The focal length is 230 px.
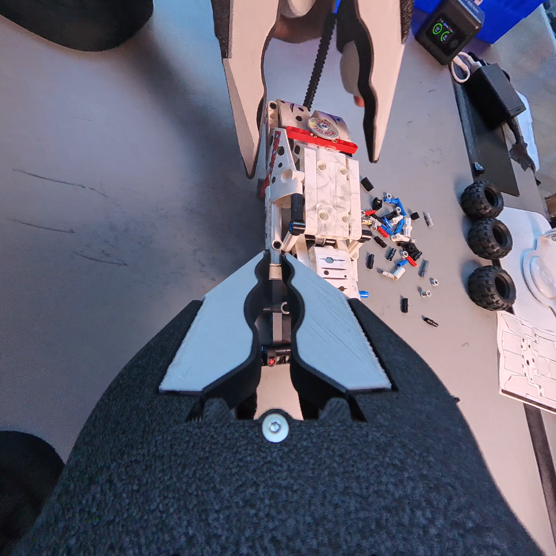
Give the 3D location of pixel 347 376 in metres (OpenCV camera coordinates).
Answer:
(0.020, 0.028, 0.067)

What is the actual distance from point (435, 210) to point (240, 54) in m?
0.297

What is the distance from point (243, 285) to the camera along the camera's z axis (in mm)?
104

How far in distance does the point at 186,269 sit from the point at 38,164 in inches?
5.03

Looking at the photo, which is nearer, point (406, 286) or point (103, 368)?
point (103, 368)

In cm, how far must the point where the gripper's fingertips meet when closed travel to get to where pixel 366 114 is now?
11.8

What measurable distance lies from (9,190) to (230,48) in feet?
0.576

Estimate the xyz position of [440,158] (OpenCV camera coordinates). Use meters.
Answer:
(0.238, -0.175, 0.342)

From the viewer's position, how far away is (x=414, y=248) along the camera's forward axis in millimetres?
271

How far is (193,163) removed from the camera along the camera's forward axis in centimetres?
21.2

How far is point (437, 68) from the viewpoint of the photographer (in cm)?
39.8

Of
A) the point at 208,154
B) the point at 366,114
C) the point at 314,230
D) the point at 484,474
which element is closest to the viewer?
the point at 484,474

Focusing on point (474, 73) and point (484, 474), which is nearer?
point (484, 474)

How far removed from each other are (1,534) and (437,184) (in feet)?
1.599

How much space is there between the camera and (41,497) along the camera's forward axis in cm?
12.3

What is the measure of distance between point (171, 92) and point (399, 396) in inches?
11.48

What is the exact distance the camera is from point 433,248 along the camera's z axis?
293 mm

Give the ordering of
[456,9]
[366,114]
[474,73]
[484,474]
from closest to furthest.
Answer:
[484,474] < [366,114] < [456,9] < [474,73]

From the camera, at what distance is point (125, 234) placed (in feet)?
0.589

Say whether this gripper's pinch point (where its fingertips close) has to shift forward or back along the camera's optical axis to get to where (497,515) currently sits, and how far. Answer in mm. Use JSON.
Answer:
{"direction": "back", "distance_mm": 110}

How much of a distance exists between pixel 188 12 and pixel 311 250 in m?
0.307

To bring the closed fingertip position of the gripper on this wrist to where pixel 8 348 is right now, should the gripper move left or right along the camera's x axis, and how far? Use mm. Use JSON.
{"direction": "left", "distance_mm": 165}

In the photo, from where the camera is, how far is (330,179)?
0.484 ft

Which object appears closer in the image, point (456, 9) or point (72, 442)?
point (72, 442)

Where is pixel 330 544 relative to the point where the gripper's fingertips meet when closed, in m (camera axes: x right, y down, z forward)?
(0.008, 0.057, -0.115)

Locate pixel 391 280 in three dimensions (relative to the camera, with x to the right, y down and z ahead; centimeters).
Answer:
(12.6, 0.2, 25.9)

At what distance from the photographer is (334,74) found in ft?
1.003
